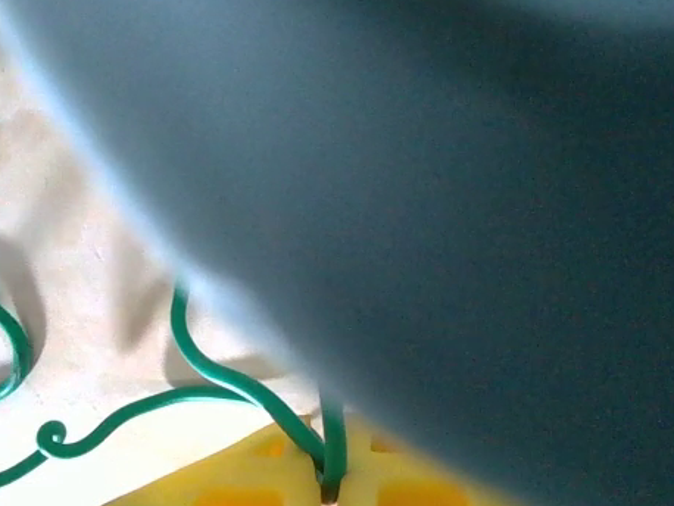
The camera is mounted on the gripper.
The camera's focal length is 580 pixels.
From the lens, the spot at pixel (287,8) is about 10cm away.
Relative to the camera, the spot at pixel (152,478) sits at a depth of 11cm.
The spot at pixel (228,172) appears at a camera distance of 10cm.
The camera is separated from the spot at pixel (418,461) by 8cm.
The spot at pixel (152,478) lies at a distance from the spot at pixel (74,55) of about 8cm.
